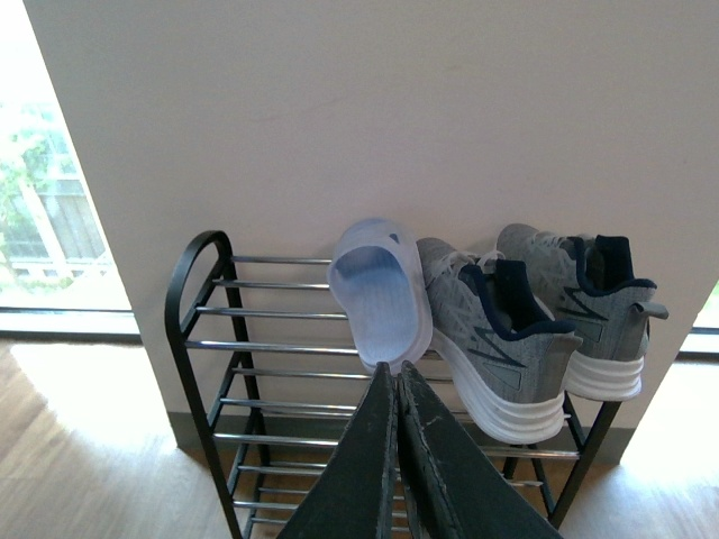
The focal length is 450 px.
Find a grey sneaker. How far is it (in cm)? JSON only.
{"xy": [502, 345], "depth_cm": 34.0}
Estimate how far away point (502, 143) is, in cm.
53.1
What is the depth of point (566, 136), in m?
0.525
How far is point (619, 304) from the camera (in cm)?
34.8
